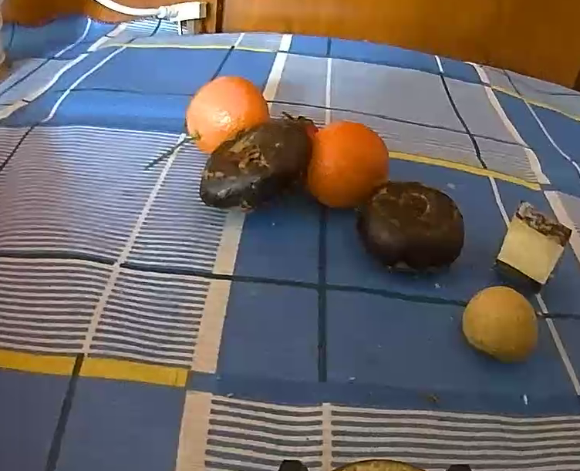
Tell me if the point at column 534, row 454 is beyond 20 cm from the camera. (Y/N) N
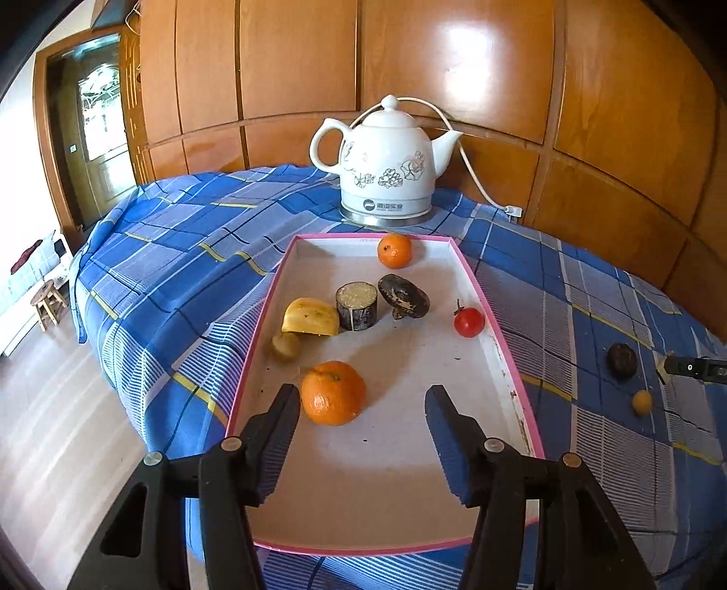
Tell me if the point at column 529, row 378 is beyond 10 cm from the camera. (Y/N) Y
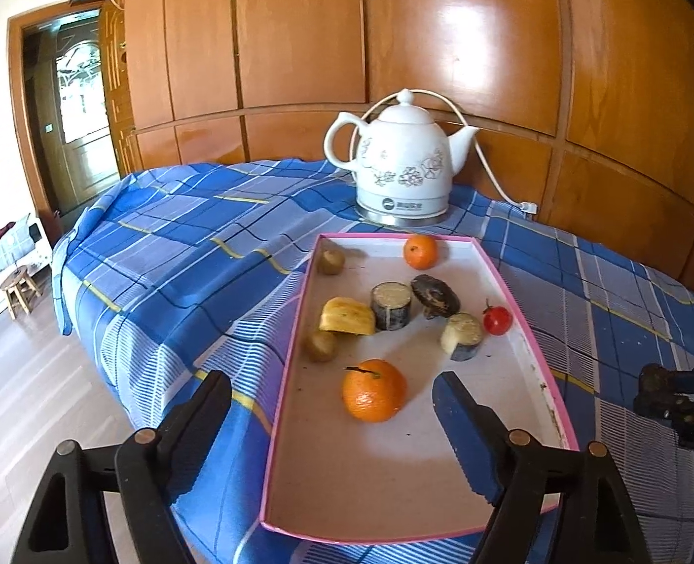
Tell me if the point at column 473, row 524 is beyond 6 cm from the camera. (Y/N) Y
